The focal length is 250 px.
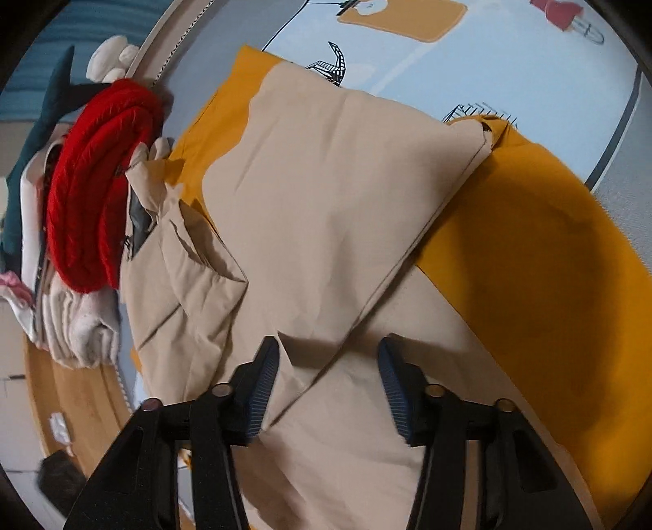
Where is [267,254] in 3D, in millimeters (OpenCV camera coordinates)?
(-36, -13, 151)

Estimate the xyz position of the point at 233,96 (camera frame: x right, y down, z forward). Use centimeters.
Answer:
(-9.4, -18.0, 19.3)

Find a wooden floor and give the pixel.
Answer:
(73, 387)

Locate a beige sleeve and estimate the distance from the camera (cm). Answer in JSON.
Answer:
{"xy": [334, 184], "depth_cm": 11.7}

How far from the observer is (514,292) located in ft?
0.276

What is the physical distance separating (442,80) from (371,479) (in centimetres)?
24.0

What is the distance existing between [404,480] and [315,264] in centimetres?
13.3

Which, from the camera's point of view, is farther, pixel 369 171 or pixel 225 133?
pixel 225 133

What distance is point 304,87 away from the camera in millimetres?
129

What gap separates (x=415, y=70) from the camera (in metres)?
0.109

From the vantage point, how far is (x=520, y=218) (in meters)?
0.082

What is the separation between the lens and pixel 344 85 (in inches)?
5.45

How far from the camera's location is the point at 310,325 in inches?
5.20

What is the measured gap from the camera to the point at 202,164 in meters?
0.223

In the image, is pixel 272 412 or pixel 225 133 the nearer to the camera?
pixel 272 412

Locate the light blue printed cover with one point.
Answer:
(408,53)

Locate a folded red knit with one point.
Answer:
(94, 192)

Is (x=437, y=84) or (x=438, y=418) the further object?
(x=437, y=84)

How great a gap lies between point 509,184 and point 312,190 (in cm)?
9.8

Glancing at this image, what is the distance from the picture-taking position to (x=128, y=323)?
54.1cm

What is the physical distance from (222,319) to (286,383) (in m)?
0.068
